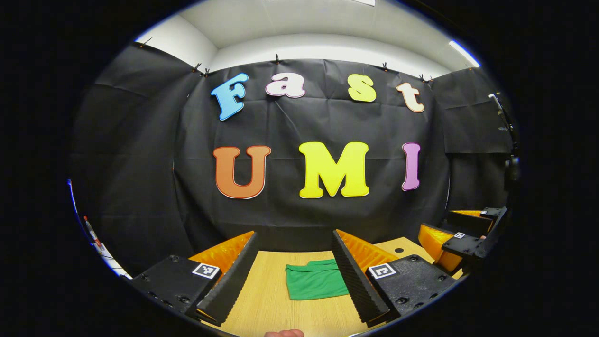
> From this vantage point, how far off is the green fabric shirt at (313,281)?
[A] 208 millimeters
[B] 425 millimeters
[B] 425 millimeters
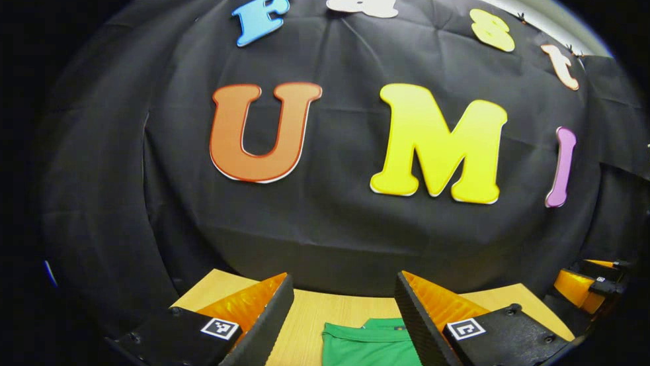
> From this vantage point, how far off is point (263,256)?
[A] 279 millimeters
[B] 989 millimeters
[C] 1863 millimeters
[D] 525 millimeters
[D] 525 millimeters
